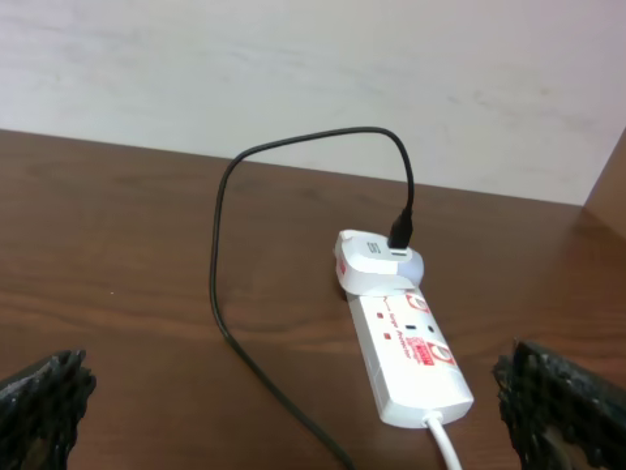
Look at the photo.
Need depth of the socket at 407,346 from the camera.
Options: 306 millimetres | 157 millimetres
306 millimetres
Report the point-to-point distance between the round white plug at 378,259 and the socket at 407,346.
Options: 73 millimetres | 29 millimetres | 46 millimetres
73 millimetres
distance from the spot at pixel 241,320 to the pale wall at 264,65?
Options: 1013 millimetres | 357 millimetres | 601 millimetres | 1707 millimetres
357 millimetres
